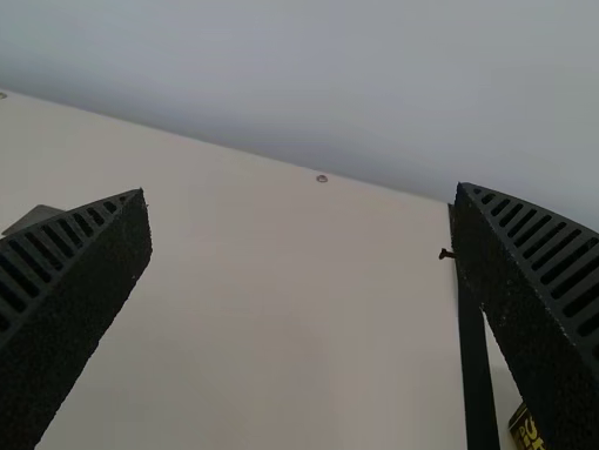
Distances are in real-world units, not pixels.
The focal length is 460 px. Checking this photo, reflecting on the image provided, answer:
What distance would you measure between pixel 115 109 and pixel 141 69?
73mm

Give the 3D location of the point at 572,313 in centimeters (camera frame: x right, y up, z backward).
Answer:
(4.5, -1.5, -7.4)

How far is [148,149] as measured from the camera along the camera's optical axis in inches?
21.91

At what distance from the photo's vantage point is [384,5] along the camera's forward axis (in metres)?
0.50

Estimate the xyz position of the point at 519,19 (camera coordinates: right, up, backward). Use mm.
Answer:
(240, 224, -476)

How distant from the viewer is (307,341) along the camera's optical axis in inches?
14.55

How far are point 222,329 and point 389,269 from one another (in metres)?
0.18

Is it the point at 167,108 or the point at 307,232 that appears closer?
the point at 307,232

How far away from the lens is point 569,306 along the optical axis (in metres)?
0.07

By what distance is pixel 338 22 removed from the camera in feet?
1.73

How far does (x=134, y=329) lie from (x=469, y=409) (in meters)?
0.26

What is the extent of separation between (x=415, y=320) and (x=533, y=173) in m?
0.30

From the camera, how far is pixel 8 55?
0.65 metres

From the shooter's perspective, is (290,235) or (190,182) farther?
(190,182)

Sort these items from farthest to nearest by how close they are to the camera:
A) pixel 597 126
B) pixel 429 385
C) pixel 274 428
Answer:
pixel 597 126, pixel 429 385, pixel 274 428

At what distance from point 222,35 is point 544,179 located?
0.45m

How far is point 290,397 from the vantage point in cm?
32.9

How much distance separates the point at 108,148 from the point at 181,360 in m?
0.31

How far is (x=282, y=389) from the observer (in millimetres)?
333

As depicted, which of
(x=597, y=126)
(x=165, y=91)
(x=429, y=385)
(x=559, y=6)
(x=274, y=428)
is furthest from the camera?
(x=165, y=91)

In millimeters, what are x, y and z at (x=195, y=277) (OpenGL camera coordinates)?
(-89, -45, -405)

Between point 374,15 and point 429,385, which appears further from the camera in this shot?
point 374,15

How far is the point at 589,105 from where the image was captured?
515 millimetres
